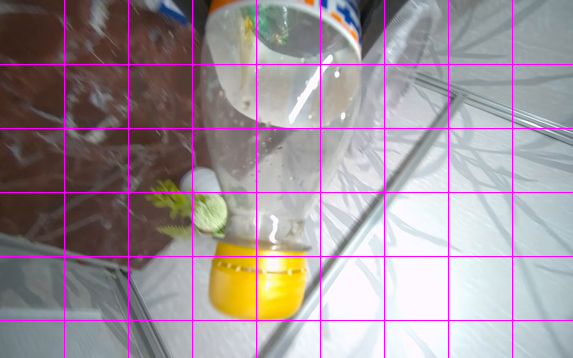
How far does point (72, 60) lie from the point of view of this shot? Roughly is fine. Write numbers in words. Ten inches
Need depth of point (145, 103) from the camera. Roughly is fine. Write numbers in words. Thirteen inches
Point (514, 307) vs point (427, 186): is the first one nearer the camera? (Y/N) Y
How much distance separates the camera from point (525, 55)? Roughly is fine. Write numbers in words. Twenty-five inches
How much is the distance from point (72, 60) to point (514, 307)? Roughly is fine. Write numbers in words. Thirty-six inches
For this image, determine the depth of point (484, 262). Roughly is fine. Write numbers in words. Twenty inches
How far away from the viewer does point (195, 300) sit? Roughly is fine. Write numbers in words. Twenty inches
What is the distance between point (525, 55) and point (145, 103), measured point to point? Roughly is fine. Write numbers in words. Forty-one inches
